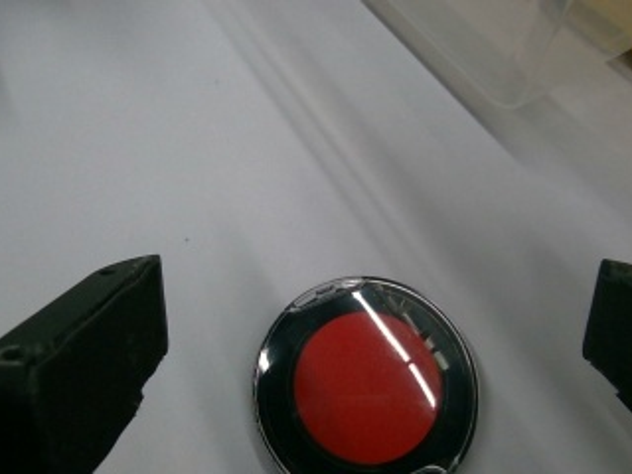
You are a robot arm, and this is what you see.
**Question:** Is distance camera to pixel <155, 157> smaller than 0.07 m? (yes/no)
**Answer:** no

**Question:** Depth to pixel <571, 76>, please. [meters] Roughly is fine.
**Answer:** 0.14 m

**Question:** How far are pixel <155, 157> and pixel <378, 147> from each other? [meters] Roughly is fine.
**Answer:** 0.09 m

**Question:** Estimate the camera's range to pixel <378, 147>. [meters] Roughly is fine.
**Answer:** 0.16 m

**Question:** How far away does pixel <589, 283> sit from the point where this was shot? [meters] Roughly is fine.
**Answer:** 0.13 m

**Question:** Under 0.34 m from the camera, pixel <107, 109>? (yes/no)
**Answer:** yes

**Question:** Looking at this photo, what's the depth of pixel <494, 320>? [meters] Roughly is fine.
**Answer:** 0.13 m

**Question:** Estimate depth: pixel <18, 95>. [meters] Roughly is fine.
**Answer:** 0.18 m

